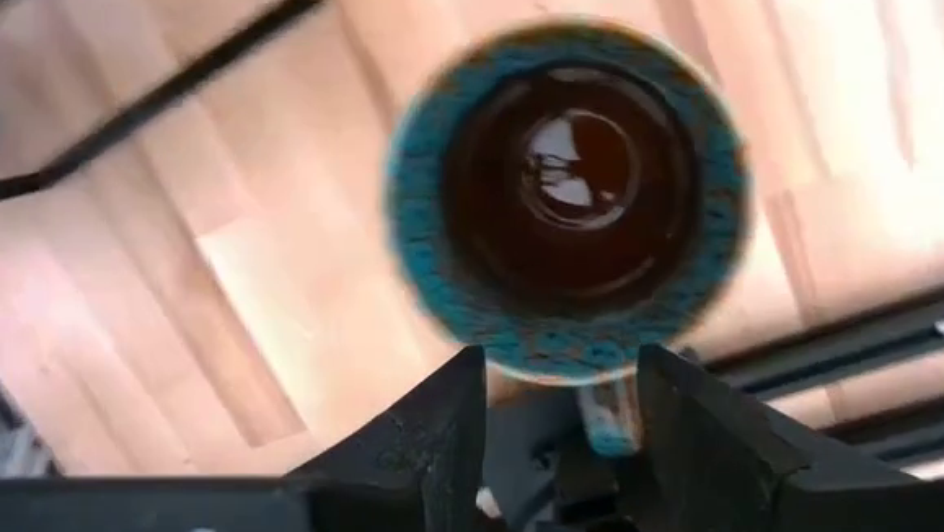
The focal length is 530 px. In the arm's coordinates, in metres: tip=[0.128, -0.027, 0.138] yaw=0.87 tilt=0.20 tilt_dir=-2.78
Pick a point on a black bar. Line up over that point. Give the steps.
Black bar: pixel (921, 325)
Going straight down, the gripper lands at: (595, 236)
Offset right in the picture ≈ 0.148 m
Offset up in the picture ≈ -0.037 m
Picture right, in the arm's axes = (cos(yaw), sin(yaw)) = (cos(0.87), sin(0.87)) = (0.645, 0.764)
Picture up, in the arm's axes = (-sin(yaw), cos(yaw)) = (-0.764, 0.645)
Move = offset right * picture right + offset up * picture up = 0.148 * (0.645, 0.764) + (-0.037) * (-0.764, 0.645) = (0.124, 0.089) m
New position = tip + move = (0.128, -0.027) + (0.124, 0.089) = (0.252, 0.062) m
Distance to move = sqrt(0.124^2 + 0.089^2) = 0.153 m
Already lined up (within 0.02 m)? 0.153 >= 0.02, so no
